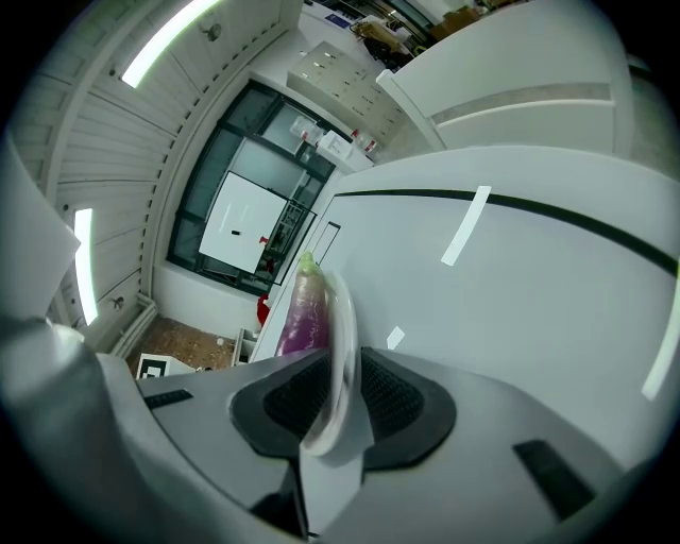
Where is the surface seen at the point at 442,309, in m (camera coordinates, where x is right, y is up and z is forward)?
(0.058, -0.022, 0.086)

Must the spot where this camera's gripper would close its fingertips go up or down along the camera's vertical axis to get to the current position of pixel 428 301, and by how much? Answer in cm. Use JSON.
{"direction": "up", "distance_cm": 3.4}

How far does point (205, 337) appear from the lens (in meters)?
2.23

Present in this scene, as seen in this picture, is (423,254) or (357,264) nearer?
(423,254)

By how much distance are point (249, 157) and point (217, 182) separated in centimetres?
66.9

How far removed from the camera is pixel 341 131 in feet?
7.29

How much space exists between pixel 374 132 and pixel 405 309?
278.2cm

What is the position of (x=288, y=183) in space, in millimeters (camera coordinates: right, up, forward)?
(-976, 1517, 2453)

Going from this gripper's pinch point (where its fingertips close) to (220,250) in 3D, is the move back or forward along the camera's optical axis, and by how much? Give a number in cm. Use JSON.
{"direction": "forward", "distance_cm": 174.2}

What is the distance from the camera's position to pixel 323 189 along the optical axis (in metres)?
2.66

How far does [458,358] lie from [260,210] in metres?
2.31

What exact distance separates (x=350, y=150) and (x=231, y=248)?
2.13m

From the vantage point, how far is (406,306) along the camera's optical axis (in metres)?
0.11

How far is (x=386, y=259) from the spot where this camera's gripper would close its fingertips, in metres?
0.09

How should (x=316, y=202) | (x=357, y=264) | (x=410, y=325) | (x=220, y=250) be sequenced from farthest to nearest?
1. (x=316, y=202)
2. (x=220, y=250)
3. (x=357, y=264)
4. (x=410, y=325)

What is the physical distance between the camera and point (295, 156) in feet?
7.48

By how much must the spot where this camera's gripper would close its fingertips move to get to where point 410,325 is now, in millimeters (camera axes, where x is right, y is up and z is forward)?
(50, 18, -8)

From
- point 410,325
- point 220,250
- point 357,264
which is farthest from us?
point 220,250

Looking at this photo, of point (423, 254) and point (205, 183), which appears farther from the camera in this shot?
point (205, 183)

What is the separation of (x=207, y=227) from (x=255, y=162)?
134.7 centimetres

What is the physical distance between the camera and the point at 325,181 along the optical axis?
2.62 meters

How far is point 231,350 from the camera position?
2318 millimetres

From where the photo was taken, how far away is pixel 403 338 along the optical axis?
101 mm

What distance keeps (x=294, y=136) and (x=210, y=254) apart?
2.28 meters

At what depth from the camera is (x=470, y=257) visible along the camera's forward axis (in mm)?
82

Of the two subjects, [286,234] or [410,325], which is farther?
[286,234]

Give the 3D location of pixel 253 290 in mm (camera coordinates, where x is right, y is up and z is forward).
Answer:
(-1703, -343, 2717)
